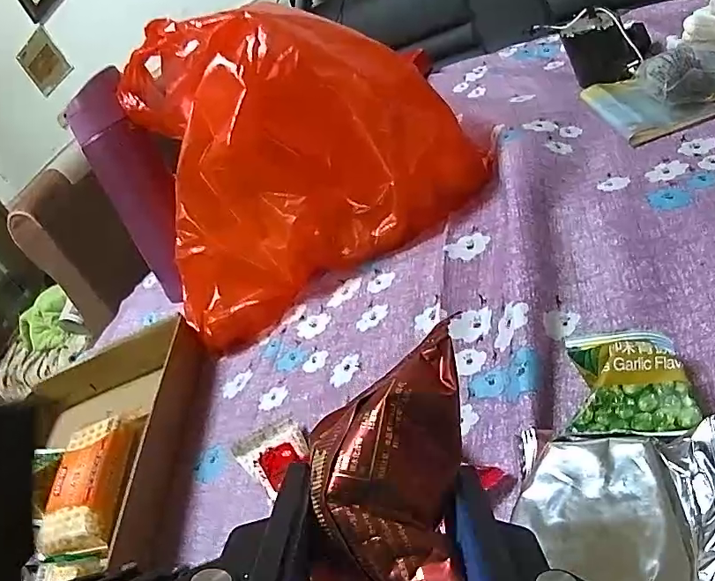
* **3D dist pixel (160, 207) to pixel (352, 376):** 27 cm
* **pixel (319, 147) distance to camera:** 34 cm
* **closer one (pixel (85, 281), pixel (352, 376)):** pixel (352, 376)
* **which farther pixel (160, 207) vs pixel (301, 578):** pixel (160, 207)
* **camera range to pixel (14, 234):** 129 cm
* **depth of pixel (255, 565):** 8 cm
* **measured distance pixel (14, 234) to pixel (301, 578):** 155 cm
